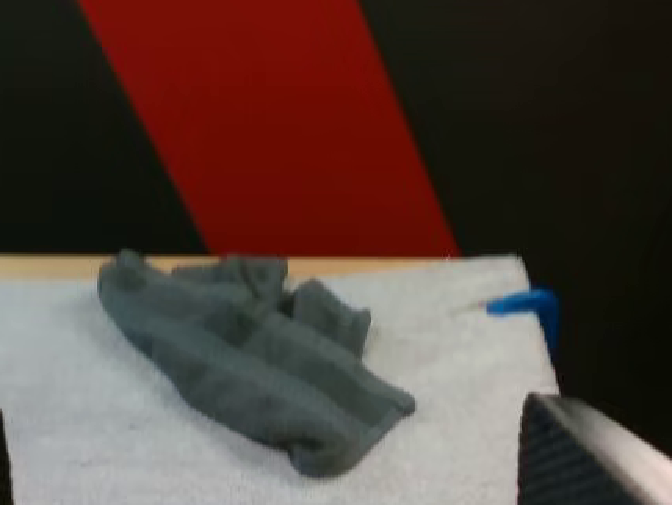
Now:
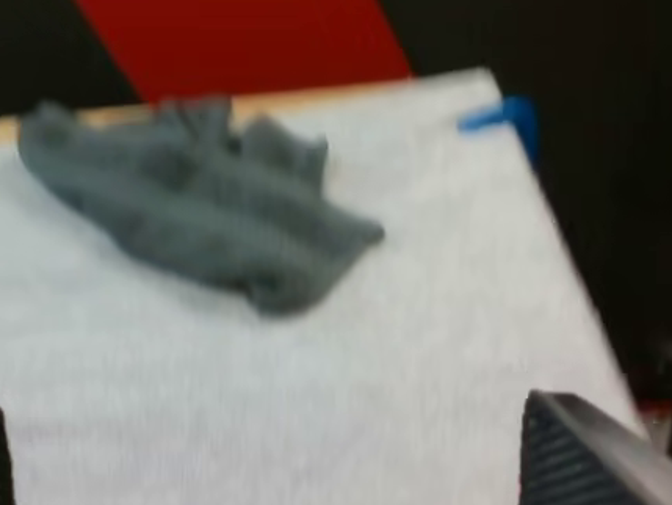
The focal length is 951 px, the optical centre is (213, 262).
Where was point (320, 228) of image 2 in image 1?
[358, 396]
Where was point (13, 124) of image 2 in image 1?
[92, 262]
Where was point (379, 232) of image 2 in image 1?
[411, 405]
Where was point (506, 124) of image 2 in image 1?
[531, 312]
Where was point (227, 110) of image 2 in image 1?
[284, 271]
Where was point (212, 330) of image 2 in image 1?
[256, 483]
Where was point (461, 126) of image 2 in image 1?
[490, 308]
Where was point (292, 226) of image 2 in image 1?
[333, 392]
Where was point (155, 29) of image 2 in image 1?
[221, 171]
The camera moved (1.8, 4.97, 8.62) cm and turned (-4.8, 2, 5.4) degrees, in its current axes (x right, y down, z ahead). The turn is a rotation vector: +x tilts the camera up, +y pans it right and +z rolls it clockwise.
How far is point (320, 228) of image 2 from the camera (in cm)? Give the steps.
Same point in image 1: (358, 396)
Lens distortion: small
Without the rotation = (358, 396) rotated by (4.8, -2, -5.4) degrees = (331, 303)
Shift in y = 303 − 228 = 75 px
Pixels from centre = 303 − 262 = 41 px
Depth = (focal length × move down − pixels from centre × move ahead) / shift = (951 × 4.97 − 41 × 8.62) / 75 = (4726.47 − 353.42) / 75 = 4373.05 / 75 = 58.3 cm
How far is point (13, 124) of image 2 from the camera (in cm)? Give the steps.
Same point in image 1: (92, 262)
Lens distortion: small
Without the rotation = (92, 262) rotated by (4.8, -2, -5.4) degrees = (54, 195)
Shift in y = 195 − 124 = 71 px
Pixels from centre = 195 − 262 = -67 px
Depth = (focal length × move down − pixels from centre × move ahead) / shift = (951 × 4.97 − (-67) × 8.62) / 71 = (4726.47 − (-577.54)) / 71 = 5304.01 / 71 = 74.7 cm
